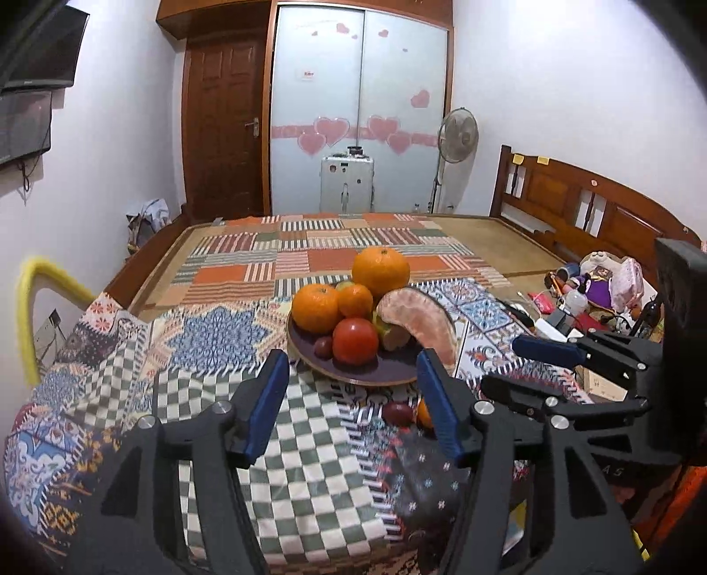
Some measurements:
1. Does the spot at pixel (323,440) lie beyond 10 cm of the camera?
Yes
